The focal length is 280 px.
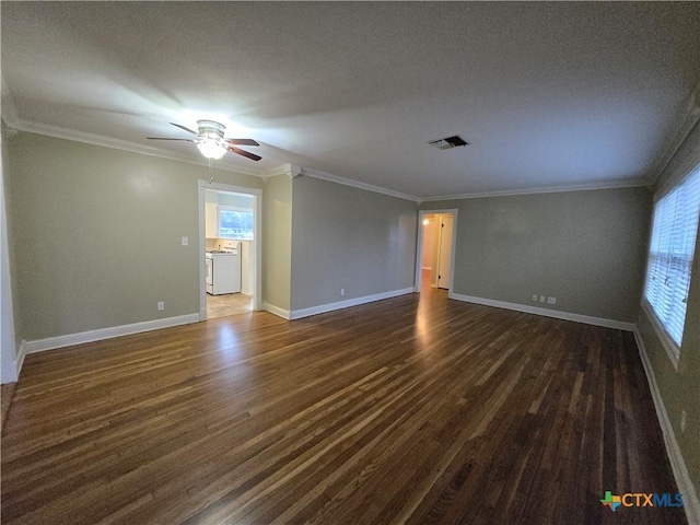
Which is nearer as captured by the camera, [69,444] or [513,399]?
[69,444]

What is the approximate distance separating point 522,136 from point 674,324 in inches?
81.8

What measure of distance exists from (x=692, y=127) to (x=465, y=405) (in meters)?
2.93

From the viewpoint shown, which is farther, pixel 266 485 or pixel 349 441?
pixel 349 441

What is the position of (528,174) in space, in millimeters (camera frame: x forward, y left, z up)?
(4234, -2704, 1331)

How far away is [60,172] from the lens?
10.2 ft

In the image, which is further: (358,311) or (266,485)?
(358,311)

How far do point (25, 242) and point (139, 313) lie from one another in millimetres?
1332

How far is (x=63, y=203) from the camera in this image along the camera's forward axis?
3.14 meters

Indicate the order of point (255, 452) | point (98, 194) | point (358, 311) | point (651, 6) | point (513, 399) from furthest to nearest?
point (358, 311) > point (98, 194) > point (513, 399) > point (255, 452) > point (651, 6)

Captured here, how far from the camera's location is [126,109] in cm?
246

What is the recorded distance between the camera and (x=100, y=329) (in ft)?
11.3

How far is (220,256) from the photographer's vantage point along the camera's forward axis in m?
5.98

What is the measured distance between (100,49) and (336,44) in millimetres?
1393

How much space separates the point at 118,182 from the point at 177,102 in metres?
1.91

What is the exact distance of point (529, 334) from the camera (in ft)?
13.8

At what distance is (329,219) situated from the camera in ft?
16.3

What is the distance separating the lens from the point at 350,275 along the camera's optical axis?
550cm

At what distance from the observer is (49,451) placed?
1.73 meters

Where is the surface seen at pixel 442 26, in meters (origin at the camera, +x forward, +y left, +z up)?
(1.39, -0.46, 1.17)

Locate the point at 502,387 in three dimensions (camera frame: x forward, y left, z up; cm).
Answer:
(262, -143, -117)

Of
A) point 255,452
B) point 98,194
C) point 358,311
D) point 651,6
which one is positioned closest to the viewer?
point 651,6

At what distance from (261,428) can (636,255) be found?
5822 mm
